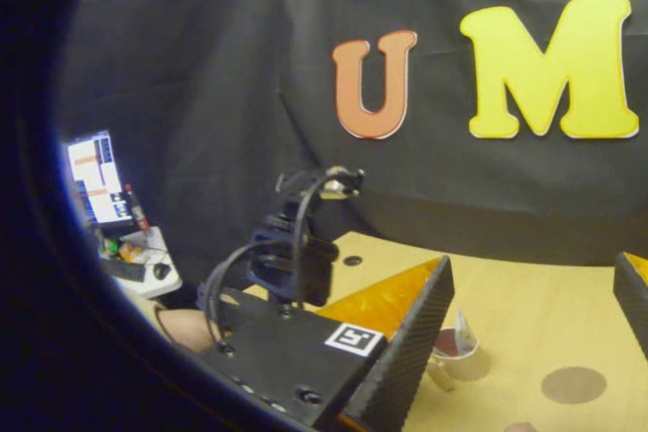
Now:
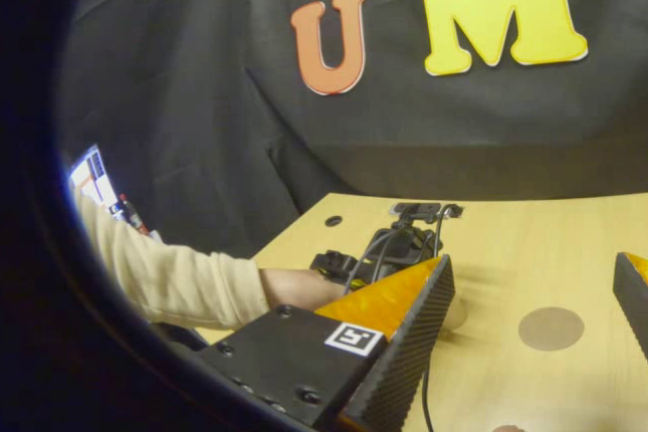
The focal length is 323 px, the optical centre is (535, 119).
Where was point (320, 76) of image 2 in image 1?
[358, 119]
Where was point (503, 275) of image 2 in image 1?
[530, 334]
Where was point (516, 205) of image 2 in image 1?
[547, 271]
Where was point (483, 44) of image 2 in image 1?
[533, 112]
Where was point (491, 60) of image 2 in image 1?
[539, 130]
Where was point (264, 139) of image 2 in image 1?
[291, 168]
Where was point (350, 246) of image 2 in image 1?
hidden
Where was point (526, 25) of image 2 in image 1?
[579, 98]
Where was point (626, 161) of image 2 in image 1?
out of view
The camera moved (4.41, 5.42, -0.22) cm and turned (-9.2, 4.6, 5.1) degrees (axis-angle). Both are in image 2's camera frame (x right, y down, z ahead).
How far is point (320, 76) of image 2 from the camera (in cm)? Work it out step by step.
Match in image 1: (358, 119)
Lens distortion: too large to triangulate
Estimated depth ~ 74.8 cm
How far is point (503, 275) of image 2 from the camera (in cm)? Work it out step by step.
Match in image 1: (530, 334)
Lens distortion: too large to triangulate
Estimated depth ~ 47.8 cm
